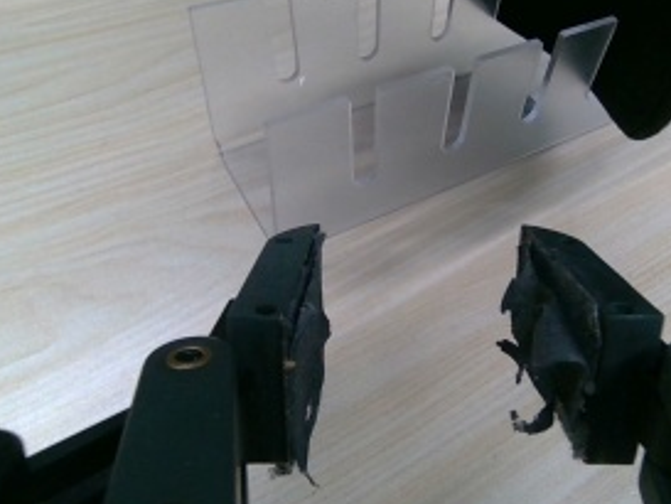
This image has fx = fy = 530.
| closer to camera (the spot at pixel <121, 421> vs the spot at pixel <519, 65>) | spot at pixel <121, 421> |
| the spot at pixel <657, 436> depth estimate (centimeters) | 7.0 |
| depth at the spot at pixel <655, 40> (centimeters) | 17.8 |
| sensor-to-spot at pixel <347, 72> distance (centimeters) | 23.2 |
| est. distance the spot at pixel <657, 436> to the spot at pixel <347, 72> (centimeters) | 19.7 |
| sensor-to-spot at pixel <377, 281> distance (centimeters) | 20.5 |
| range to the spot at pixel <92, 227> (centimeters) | 21.5 |
